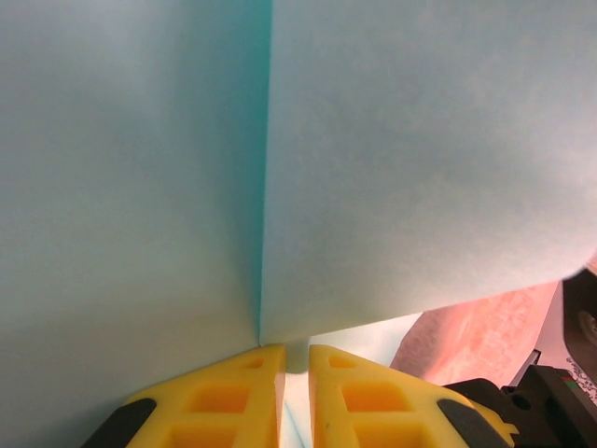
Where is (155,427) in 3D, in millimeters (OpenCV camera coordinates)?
(-21, 30, 55)

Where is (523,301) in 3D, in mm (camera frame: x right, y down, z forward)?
(221, 72, 348)

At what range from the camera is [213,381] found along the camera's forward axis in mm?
71

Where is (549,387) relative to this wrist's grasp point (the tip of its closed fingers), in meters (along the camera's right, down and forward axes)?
(0.081, 0.017, 0.022)

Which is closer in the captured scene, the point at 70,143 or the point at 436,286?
the point at 70,143

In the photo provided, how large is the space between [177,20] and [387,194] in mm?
50

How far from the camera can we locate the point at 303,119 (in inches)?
2.64

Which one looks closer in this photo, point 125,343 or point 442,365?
point 125,343

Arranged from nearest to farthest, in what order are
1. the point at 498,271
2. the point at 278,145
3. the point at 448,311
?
the point at 278,145
the point at 498,271
the point at 448,311

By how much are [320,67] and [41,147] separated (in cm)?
4.4

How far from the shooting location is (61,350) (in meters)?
0.054

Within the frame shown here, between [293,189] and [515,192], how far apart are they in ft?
0.165

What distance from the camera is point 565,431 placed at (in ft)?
0.349

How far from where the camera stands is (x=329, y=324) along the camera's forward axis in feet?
0.303

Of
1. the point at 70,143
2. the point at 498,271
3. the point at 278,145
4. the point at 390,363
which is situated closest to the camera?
the point at 70,143

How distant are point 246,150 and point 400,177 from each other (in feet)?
0.108

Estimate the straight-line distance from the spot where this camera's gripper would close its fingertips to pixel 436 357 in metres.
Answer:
0.128

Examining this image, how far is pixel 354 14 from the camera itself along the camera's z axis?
0.060 metres

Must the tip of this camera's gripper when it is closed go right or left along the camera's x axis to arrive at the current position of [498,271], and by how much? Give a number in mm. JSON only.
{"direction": "right", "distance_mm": 51}

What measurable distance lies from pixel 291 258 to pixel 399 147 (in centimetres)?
3.2

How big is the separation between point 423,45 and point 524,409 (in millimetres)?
116

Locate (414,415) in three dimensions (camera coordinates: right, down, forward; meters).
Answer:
(0.020, 0.031, 0.059)

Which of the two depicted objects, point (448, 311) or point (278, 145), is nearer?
point (278, 145)

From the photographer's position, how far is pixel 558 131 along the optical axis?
0.076 metres

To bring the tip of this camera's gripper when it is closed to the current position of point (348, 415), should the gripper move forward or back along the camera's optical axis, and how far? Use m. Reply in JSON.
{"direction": "back", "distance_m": 0.035}

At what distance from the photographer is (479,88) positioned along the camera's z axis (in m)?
0.069

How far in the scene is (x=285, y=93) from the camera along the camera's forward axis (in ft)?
0.211
